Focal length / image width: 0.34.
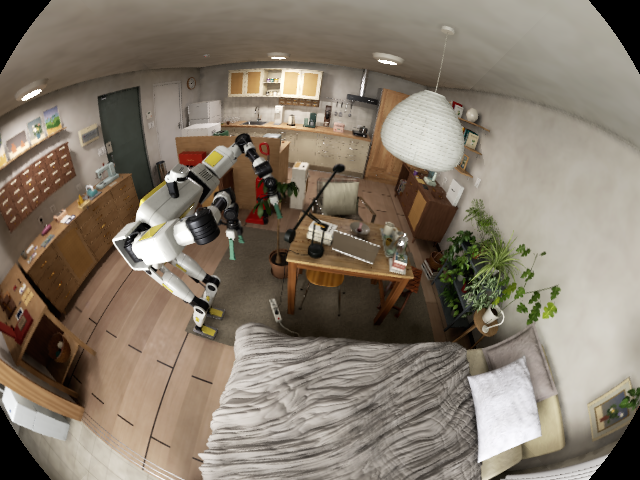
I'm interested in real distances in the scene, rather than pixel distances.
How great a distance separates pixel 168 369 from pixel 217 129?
310.5cm

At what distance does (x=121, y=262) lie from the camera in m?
1.95

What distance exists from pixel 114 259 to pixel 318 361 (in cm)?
288.1

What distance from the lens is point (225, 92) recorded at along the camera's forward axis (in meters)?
3.89

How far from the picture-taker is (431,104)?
875 millimetres

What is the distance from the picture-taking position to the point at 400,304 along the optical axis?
2113mm

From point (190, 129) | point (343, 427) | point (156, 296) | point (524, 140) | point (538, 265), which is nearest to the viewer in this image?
point (343, 427)

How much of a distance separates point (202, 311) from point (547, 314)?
2277 mm

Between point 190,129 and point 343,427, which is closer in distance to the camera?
point 343,427

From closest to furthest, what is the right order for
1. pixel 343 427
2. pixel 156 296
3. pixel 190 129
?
pixel 343 427 < pixel 156 296 < pixel 190 129

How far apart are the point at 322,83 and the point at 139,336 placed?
200.38 inches

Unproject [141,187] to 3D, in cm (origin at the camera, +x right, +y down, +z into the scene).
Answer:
(-336.8, -99.0, 304.0)

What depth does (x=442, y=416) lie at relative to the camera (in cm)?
81.8

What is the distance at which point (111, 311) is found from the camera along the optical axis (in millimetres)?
1450

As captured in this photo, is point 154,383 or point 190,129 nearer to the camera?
point 154,383

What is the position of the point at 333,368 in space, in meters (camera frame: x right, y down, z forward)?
(0.075, 0.710, 1.055)

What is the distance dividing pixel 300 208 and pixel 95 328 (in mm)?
3177

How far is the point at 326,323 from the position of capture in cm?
187.1

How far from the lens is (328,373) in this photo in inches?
40.80

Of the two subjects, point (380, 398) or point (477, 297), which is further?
point (477, 297)

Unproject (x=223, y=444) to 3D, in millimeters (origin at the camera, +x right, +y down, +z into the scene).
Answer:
(-463, 982, 635)

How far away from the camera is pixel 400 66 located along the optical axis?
2.23 meters

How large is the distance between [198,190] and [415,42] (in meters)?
1.90
